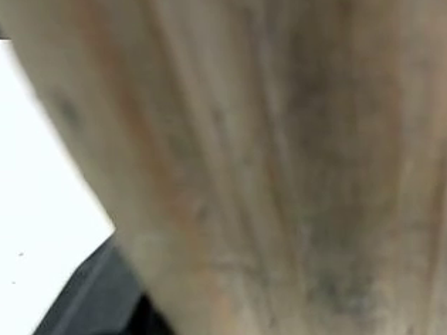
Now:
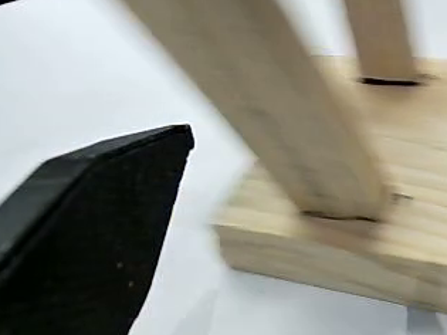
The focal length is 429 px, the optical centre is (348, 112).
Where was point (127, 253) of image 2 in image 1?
on the gripper
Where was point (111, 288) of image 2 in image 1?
on the gripper
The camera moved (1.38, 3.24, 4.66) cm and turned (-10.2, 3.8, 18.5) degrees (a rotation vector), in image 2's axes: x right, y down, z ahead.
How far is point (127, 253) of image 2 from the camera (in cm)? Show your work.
In image 1: it moves with the camera, so can't triangulate
Depth ~ 7.5 cm
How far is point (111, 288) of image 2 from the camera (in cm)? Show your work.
In image 1: it moves with the camera, so can't triangulate
Depth ~ 7.1 cm
